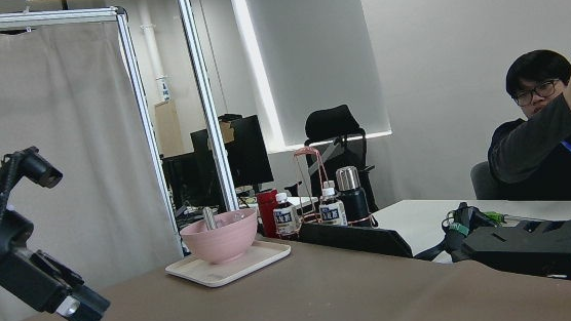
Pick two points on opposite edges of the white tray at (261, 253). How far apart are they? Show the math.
Physical size ≈ 26.9 cm
Edges: (178, 276), (289, 252)
Size in the image = √((289 - 178)² + (276 - 252)²) = 114 px
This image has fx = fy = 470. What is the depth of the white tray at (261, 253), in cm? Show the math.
Distance = focal length × physical size / size in the image = 470 × 26.9 / 114 = 110.9 cm
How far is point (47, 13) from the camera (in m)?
1.701
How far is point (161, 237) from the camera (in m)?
1.861
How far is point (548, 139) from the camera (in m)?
1.169
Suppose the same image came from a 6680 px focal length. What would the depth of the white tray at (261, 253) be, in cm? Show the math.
Distance = focal length × physical size / size in the image = 6680 × 26.9 / 114 = 1576.2 cm
